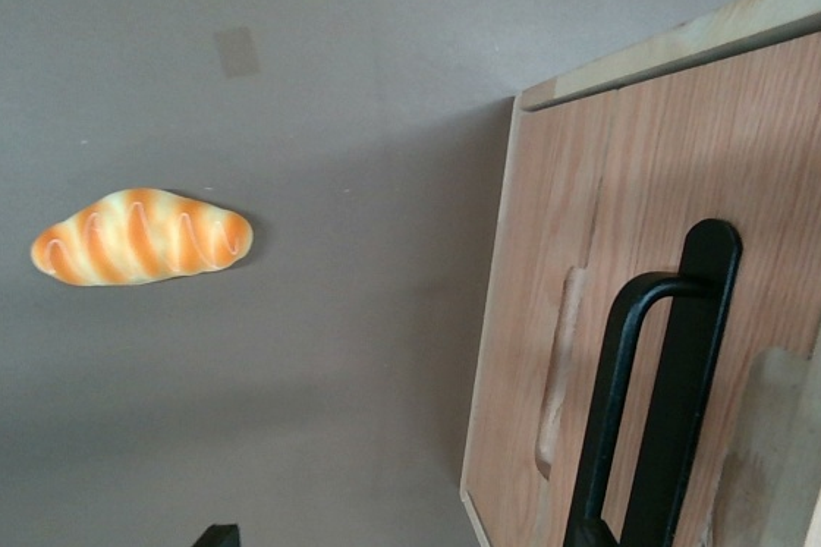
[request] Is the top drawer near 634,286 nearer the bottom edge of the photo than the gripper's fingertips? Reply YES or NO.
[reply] NO
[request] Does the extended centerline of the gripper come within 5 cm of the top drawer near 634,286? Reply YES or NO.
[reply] NO
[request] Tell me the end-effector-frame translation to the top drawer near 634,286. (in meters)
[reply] Right by 0.078 m, up by 0.058 m, forward by 0.046 m
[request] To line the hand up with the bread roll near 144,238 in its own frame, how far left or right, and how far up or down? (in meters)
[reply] Left by 0.183 m, up by 0.072 m
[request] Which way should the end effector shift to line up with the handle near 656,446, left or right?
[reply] Right
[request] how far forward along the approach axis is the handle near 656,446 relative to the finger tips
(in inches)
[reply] 2.3 in
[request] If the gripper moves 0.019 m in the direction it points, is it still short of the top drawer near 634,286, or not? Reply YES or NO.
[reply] YES
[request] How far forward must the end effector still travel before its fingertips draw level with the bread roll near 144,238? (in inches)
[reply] 8.6 in
